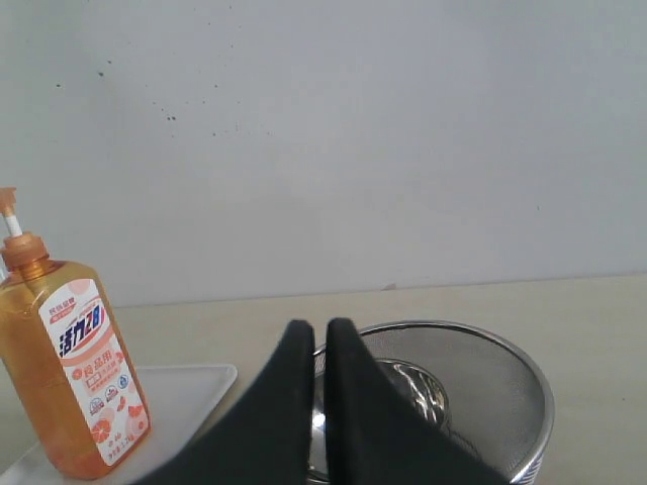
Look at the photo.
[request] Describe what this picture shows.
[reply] A pump bottle of orange liquid stands by a pale tray on a light tabletop, with a round mesh strainer holding a shiny bowl-like object to the right, dark gripper fingers in front and a plain pale wall behind.
[request] Can you tell if the bottle at pixel (71, 369) is more than 0.2 m away from the camera? Write 1 for yes and 0 for no.
[reply] 1
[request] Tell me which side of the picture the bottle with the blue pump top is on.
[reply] The bottle is on the left, but its pump top is orange, not blue.
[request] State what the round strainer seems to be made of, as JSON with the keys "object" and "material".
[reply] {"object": "round strainer", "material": "metal"}
